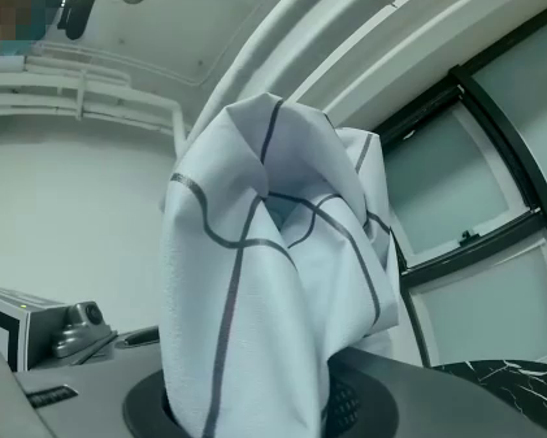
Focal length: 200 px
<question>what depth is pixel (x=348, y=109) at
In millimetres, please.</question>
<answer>943 mm, roughly.</answer>
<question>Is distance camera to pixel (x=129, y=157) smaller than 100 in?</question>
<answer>Yes</answer>
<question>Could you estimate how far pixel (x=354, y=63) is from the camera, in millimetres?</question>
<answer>868 mm.</answer>
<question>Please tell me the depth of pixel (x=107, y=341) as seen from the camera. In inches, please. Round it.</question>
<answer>Depth: 4 in.</answer>
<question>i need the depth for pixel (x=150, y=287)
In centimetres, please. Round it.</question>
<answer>Around 111 cm.</answer>
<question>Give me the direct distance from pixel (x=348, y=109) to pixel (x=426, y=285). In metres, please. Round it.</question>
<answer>Close to 1.06 m.</answer>
